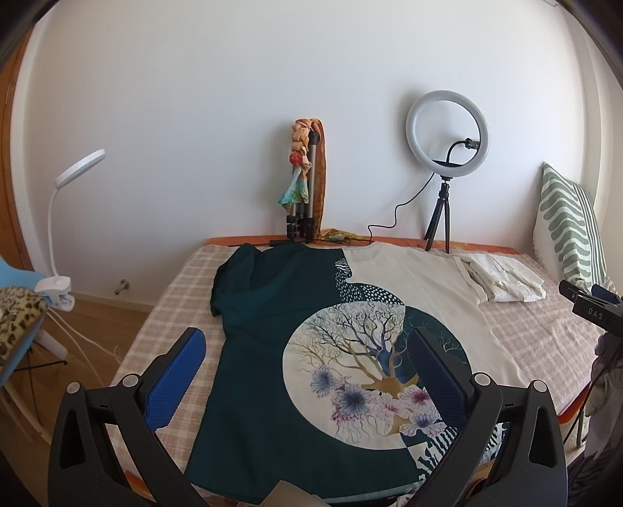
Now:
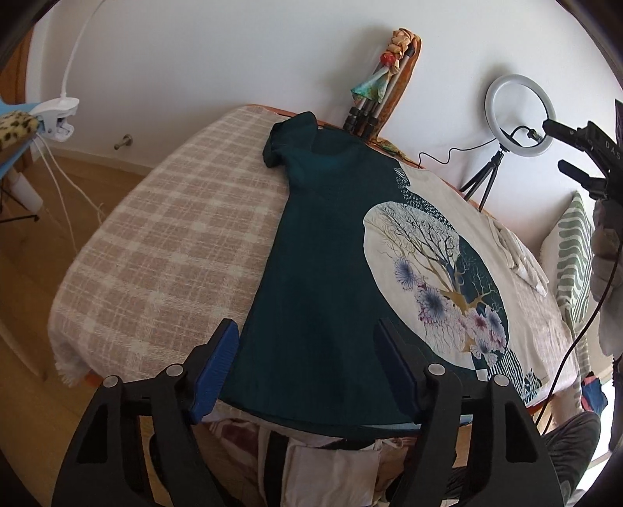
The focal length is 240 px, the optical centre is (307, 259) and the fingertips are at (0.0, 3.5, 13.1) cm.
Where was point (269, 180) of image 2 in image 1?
[213, 331]
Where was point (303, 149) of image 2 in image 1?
[238, 292]
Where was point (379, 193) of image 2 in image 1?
[311, 304]
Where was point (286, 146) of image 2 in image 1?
[222, 296]
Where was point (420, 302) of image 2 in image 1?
[336, 404]
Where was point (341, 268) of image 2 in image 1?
[261, 394]
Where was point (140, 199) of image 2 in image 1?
[131, 362]
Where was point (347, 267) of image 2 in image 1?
[267, 393]
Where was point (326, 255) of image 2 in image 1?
[250, 386]
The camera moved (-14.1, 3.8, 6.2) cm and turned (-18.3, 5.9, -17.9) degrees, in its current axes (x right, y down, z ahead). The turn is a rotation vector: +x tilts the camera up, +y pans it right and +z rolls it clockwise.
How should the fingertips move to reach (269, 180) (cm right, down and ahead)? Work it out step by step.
Same point in image 1: (213, 331)
Lens distortion: too large to triangulate
Depth ≈ 26.0 cm
Right of the camera ≈ -4.3 cm
Down from the camera ≈ -8.9 cm
From the fingertips = (right, down, depth) - fingertips = (-4.3, -8.9, 26.0) - (0.0, 3.5, 13.1) = (-4.3, -12.4, 12.9) cm
If I closed now, would that point be between the fingertips? no
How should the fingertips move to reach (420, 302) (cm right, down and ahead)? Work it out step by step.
Same point in image 1: (336, 404)
Lens distortion: too large to triangulate
Depth ≈ 21.0 cm
Right of the camera ≈ 10.9 cm
Down from the camera ≈ 4.2 cm
From the fingertips = (right, down, depth) - fingertips = (10.9, 4.2, 21.0) - (0.0, 3.5, 13.1) = (10.9, 0.7, 7.9) cm
If I closed now, would that point be between the fingertips? no
